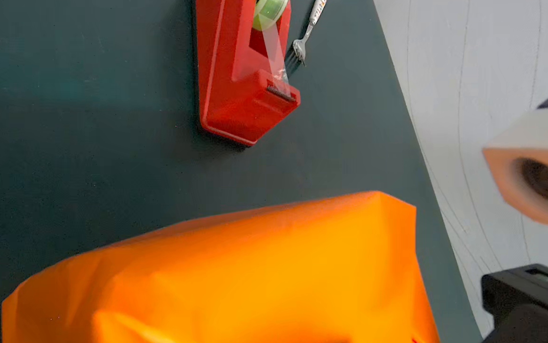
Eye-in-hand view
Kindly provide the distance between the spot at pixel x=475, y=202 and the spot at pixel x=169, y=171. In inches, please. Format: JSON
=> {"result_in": 24.0}
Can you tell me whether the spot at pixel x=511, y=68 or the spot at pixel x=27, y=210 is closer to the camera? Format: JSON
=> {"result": "spot at pixel x=27, y=210"}
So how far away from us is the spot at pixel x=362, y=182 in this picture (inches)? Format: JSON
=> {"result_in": 17.8}
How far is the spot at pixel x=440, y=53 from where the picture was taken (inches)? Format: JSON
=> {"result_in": 27.2}
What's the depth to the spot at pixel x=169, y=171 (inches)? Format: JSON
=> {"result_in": 8.9}
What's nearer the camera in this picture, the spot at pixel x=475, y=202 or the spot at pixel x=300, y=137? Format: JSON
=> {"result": "spot at pixel x=300, y=137"}
